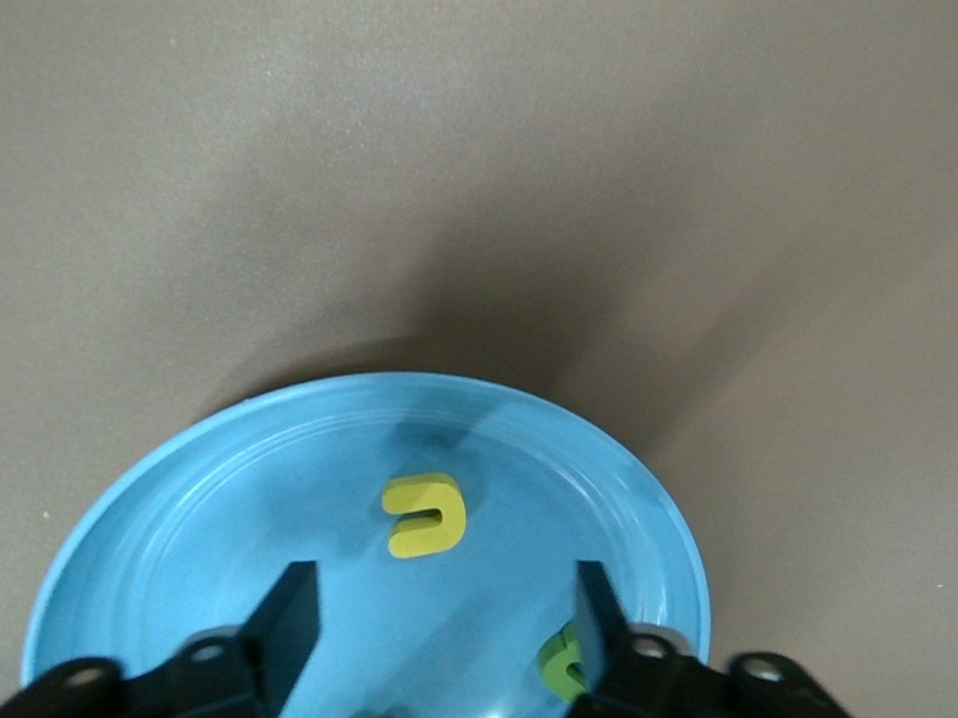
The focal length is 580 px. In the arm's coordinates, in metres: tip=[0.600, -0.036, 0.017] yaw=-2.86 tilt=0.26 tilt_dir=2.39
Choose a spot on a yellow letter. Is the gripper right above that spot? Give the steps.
Yellow letter: at (425, 513)
Going straight down, the gripper lands at: (442, 548)
Gap right in the image ~ -0.005 m
Gap up in the image ~ 0.013 m
Image right, in the arm's axes = (cos(yaw), sin(yaw)) = (cos(-2.86), sin(-2.86)) = (-0.961, -0.278)
Image up, in the arm's axes = (-sin(yaw), cos(yaw)) = (0.278, -0.961)
Move = gap right * image right + gap up * image up = -0.005 * (-0.961, -0.278) + 0.013 * (0.278, -0.961) = (0.008, -0.011) m
Goal = tip + move = (0.600, -0.036) + (0.008, -0.011) = (0.608, -0.047) m
Length of the move = sqrt(0.008**2 + (-0.011)**2) = 0.014 m
Lined up (within 0.02 m)? 0.014 < 0.02, so yes
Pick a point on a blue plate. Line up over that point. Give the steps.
Blue plate: at (180, 509)
Going straight down, the gripper lands at: (442, 548)
Gap right in the image ~ -0.073 m
Gap up in the image ~ 0.023 m
Image right, in the arm's axes = (cos(yaw), sin(yaw)) = (cos(-2.86), sin(-2.86)) = (-0.961, -0.278)
Image up, in the arm's axes = (-sin(yaw), cos(yaw)) = (0.278, -0.961)
Move = gap right * image right + gap up * image up = -0.073 * (-0.961, -0.278) + 0.023 * (0.278, -0.961) = (0.077, -0.002) m
Goal = tip + move = (0.600, -0.036) + (0.077, -0.002) = (0.677, -0.038) m
Length of the move = sqrt(0.077**2 + (-0.002)**2) = 0.077 m
Lined up already (within 0.02 m)? 0.077 >= 0.02, so no
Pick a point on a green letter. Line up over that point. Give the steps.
Green letter: at (562, 660)
Going straight down, the gripper lands at: (442, 548)
Gap right in the image ~ 0.037 m
Gap up in the image ~ -0.045 m
Image right, in the arm's axes = (cos(yaw), sin(yaw)) = (cos(-2.86), sin(-2.86)) = (-0.961, -0.278)
Image up, in the arm's axes = (-sin(yaw), cos(yaw)) = (0.278, -0.961)
Move = gap right * image right + gap up * image up = 0.037 * (-0.961, -0.278) + (-0.045) * (0.278, -0.961) = (-0.048, 0.033) m
Goal = tip + move = (0.600, -0.036) + (-0.048, 0.033) = (0.552, -0.003) m
Length of the move = sqrt((-0.048)**2 + 0.033**2) = 0.058 m
Lined up already (within 0.02 m)? 0.058 >= 0.02, so no
